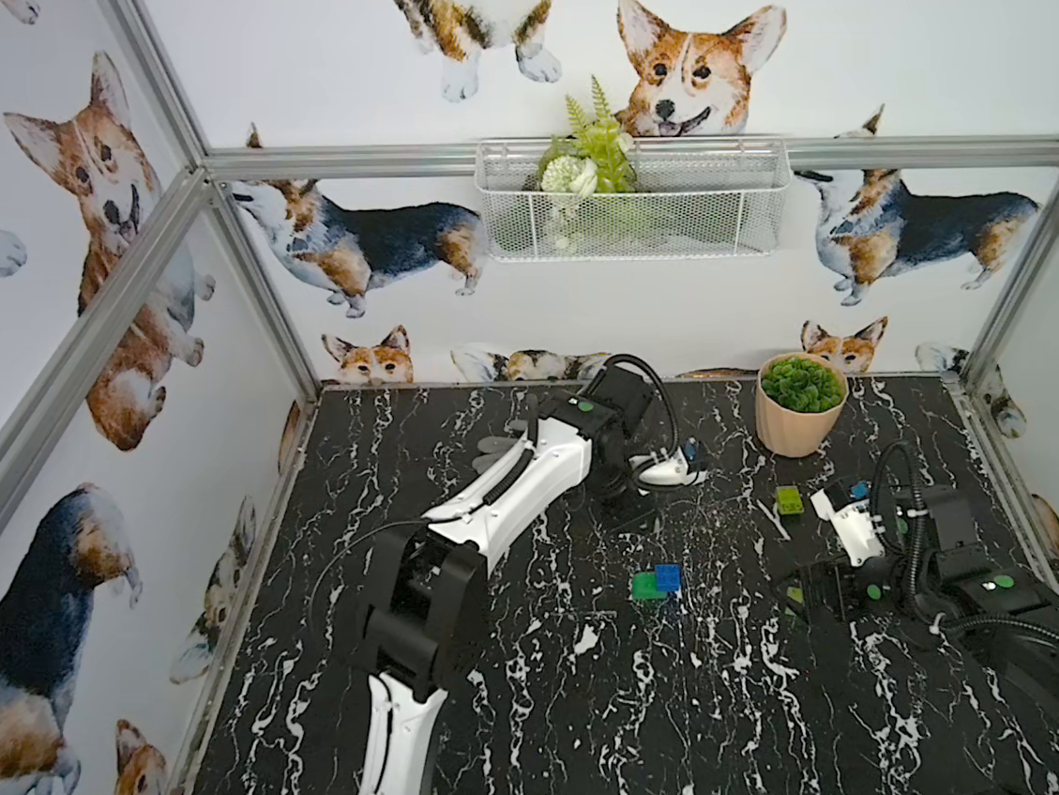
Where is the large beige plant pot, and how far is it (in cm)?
(801, 396), 106.7 cm
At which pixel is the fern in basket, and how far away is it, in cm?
(590, 175), 83.4 cm
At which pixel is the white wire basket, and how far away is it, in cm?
(693, 194), 86.0 cm
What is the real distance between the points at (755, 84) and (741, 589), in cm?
67.3
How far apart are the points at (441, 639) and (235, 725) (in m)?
0.517
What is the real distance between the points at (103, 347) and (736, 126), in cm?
79.8
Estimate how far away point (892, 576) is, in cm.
70.3
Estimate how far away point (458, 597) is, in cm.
52.4
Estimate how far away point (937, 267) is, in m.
1.118
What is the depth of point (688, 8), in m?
0.839
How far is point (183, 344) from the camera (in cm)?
90.9
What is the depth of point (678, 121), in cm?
94.5
